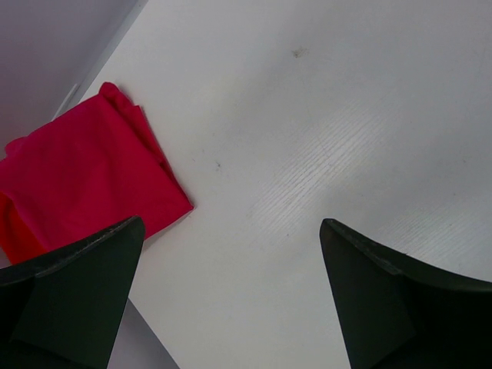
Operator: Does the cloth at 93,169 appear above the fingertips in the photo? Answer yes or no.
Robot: yes
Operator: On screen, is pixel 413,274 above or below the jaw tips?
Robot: below
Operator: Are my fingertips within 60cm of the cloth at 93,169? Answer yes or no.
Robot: yes
